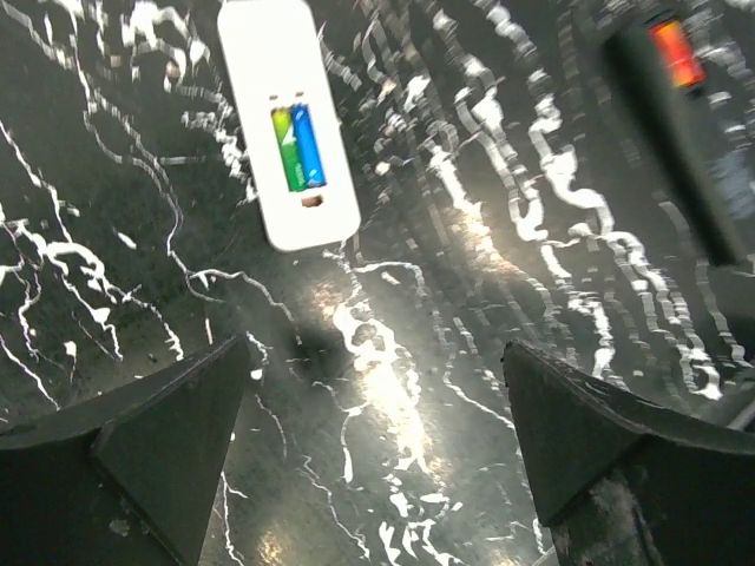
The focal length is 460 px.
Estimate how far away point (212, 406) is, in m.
0.119
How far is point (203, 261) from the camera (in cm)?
24.1
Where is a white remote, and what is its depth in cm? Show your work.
Pixel: (268, 35)
Opposite edges: (243, 131), (333, 109)
Span in pixels = √((333 - 243)² + (131 - 109)²) = 93 px
Actual span ≈ 4.9 cm
Distance = focal length × actual span / span in pixels = 460 × 4.9 / 93 = 24.2 cm
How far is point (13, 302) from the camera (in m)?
0.219
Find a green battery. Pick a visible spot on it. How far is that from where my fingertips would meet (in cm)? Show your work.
Where the fingertips would meet: at (373, 347), depth ≈ 14.9 cm
Green battery: at (281, 114), depth ≈ 23.6 cm
Ahead = object depth - fingertip depth = 23.6 - 14.9 = 8.7 cm
Right of the fingertips ≈ -4.8 cm
Down from the fingertips ≈ -10.8 cm
Distance = √(ahead² + right² + down²) = √(8.7² + (-4.8)² + (-10.8)²) = 14.7 cm
